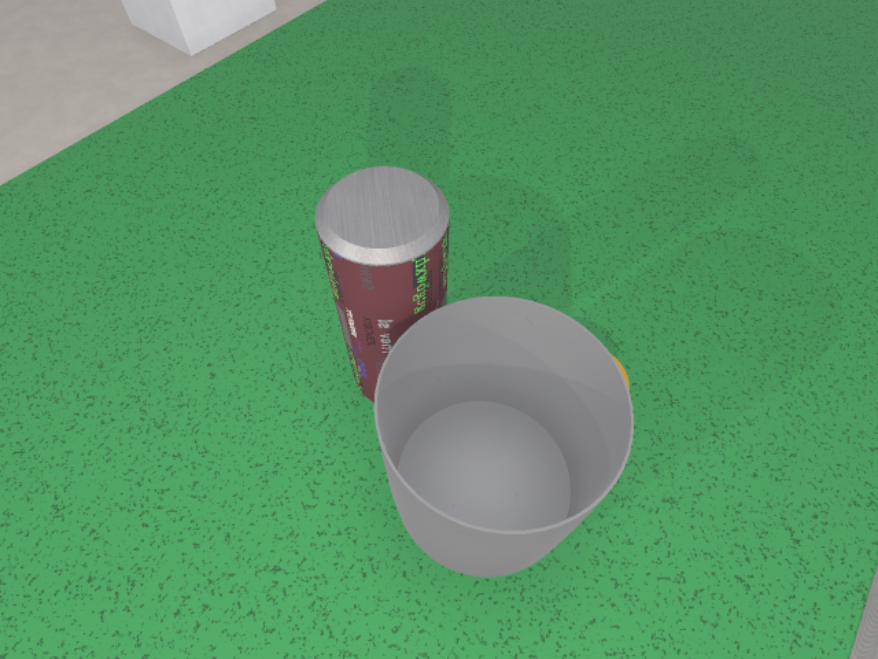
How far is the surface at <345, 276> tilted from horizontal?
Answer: 90°
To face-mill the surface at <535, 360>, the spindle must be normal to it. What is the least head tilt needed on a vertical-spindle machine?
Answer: 89°
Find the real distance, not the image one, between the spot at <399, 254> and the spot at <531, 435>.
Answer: 0.15 metres
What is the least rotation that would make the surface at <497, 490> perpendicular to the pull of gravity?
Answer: 0°
